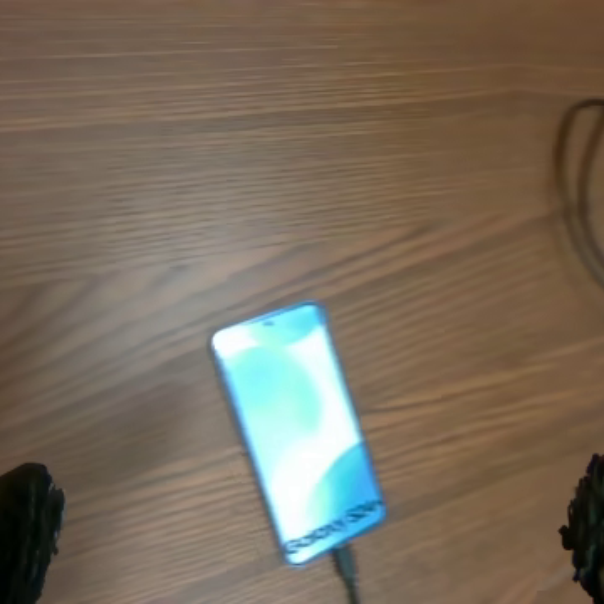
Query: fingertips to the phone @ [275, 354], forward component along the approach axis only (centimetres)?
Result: In the gripper's forward direction, the gap from the tips to the phone measures 23.0 cm.
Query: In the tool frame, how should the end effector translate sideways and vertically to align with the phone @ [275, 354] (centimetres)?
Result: The alignment correction needed for the phone @ [275, 354] in the gripper's own frame is 3.0 cm left and 11.2 cm down.
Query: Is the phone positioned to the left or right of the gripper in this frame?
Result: Relative to the end effector, the phone falls on the left.
